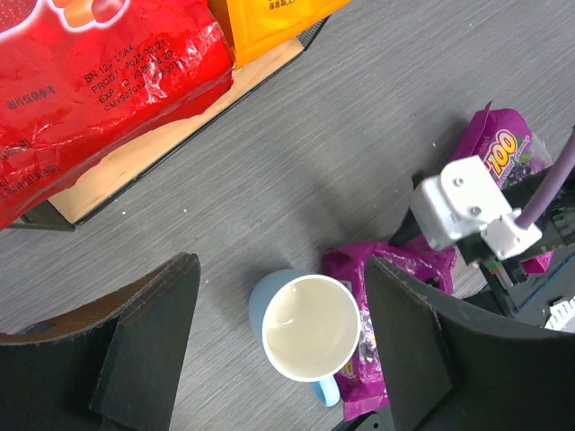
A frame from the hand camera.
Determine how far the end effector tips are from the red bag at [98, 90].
9.4 cm from the fingertips.
